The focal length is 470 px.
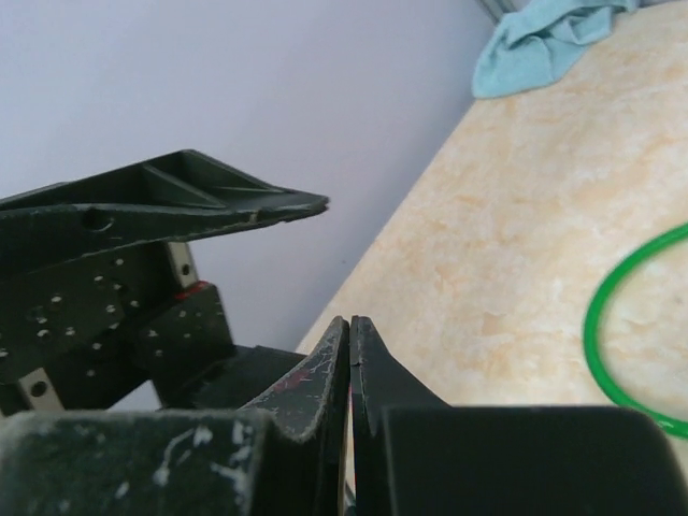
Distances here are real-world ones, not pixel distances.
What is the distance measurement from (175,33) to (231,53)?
76 mm

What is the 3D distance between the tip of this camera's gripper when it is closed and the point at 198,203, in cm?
8.0

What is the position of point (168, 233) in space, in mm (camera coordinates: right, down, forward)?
(-62, -9, 168)

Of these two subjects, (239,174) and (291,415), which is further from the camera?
(239,174)

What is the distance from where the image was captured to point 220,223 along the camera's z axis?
17.1 centimetres

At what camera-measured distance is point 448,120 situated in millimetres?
828

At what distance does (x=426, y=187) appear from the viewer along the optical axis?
2.458 feet

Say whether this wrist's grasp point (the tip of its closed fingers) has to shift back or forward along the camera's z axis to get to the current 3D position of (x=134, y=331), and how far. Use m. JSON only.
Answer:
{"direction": "forward", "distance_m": 0.060}

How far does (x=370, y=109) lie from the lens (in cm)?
77.0

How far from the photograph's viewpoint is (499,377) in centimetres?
45.0

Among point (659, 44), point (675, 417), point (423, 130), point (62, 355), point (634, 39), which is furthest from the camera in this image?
point (423, 130)

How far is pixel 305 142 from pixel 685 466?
62.3 centimetres

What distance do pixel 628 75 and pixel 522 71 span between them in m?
0.18

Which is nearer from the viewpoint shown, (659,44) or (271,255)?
(659,44)

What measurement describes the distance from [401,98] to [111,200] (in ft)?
2.22

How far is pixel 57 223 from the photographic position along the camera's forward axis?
0.16 meters

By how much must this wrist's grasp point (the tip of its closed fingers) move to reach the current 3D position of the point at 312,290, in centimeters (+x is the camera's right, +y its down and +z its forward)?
(-5.7, 3.6, 66.9)

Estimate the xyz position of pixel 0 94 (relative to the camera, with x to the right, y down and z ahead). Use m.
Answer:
(-0.423, -0.202, 0.589)

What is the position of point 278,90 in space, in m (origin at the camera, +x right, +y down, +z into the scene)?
(-0.098, -0.253, 0.710)

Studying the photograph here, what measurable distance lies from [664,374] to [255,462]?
403mm

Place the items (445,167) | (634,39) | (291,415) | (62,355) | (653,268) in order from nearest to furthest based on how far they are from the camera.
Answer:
(291,415) < (62,355) < (653,268) < (634,39) < (445,167)

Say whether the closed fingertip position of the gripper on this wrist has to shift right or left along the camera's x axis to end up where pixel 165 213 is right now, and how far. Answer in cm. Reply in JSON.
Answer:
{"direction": "left", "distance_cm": 6.6}

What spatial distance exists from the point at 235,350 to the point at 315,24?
607 mm

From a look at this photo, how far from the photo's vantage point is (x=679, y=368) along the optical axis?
33.3cm

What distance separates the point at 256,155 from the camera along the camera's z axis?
722mm

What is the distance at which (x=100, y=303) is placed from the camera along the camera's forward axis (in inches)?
7.62

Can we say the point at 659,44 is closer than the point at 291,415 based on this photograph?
No
